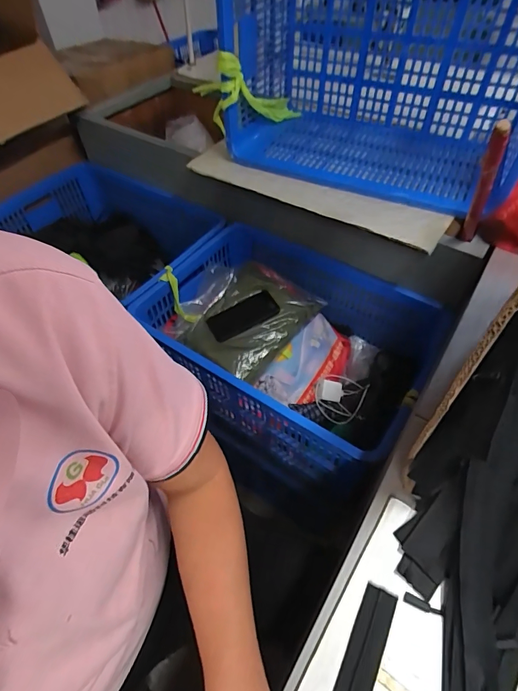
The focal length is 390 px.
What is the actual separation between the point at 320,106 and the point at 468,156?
0.395 meters

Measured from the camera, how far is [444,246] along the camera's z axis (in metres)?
0.739

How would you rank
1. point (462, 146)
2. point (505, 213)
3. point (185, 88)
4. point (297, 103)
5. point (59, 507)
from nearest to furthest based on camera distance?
point (59, 507), point (505, 213), point (462, 146), point (297, 103), point (185, 88)

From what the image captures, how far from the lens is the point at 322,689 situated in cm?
34.8

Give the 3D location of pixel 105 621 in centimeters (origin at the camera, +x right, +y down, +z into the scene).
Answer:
(-12.2, 21.9, 31.1)

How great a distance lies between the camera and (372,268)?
89.7cm

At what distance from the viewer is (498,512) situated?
1.262 feet

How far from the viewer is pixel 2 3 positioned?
3.299 feet

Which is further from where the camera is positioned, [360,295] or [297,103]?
[297,103]

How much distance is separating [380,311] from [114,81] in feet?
3.748

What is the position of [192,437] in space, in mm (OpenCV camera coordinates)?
(-60, 83, 352)

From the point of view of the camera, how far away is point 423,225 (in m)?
0.757

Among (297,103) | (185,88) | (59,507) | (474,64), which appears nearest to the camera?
(59,507)

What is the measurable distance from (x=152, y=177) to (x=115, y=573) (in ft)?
3.436

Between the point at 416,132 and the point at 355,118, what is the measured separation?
0.161 m

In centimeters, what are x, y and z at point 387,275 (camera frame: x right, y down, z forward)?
(28.7, -15.6, 87.4)

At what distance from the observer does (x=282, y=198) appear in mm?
829

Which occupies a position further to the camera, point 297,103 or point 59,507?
point 297,103

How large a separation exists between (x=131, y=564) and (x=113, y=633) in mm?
61

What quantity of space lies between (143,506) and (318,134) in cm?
99.0

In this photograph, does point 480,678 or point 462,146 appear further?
point 462,146

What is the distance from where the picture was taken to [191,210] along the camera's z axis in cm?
110.8

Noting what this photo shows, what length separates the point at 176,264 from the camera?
0.951m
